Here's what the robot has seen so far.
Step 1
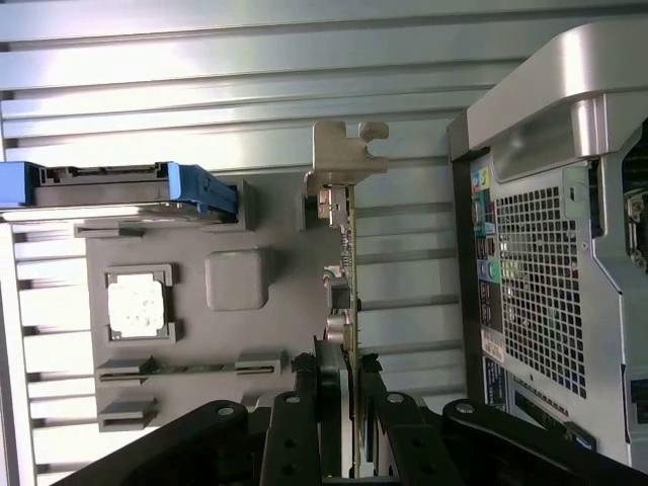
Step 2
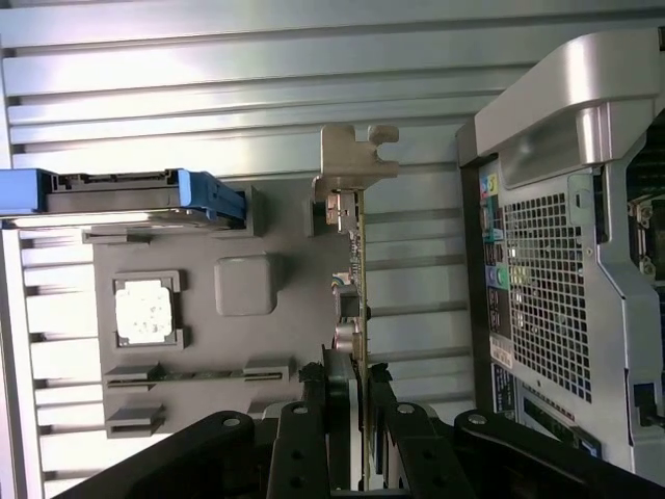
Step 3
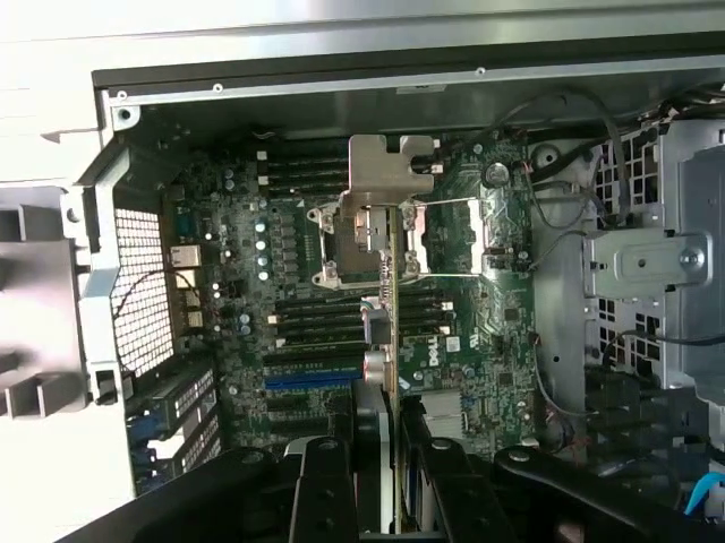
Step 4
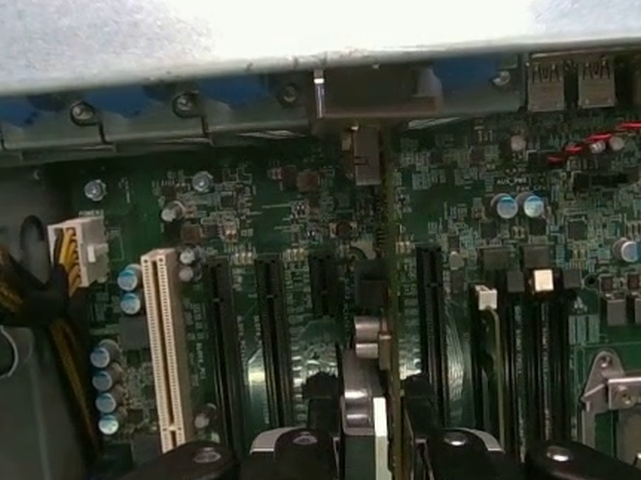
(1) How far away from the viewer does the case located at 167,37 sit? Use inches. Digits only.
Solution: 2.8
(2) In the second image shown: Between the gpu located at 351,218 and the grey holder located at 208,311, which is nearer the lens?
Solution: gpu
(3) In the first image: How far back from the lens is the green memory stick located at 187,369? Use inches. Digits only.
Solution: 12.7
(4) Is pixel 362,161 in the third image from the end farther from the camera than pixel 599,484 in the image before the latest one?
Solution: yes
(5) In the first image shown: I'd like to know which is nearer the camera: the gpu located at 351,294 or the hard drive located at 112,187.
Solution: gpu
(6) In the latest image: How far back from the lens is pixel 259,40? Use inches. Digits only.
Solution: 2.8
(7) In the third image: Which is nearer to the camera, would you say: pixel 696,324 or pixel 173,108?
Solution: pixel 173,108
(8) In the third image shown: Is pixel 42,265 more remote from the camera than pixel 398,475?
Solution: yes
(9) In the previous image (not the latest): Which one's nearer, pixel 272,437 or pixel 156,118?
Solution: pixel 156,118
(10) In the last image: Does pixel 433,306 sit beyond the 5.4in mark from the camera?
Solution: yes
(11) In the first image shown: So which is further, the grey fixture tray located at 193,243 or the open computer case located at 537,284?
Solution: grey fixture tray
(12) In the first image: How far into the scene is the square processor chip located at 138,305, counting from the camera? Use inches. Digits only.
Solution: 12.4
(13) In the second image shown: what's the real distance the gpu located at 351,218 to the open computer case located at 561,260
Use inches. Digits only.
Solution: 5.5
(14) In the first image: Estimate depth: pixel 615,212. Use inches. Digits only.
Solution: 7.4
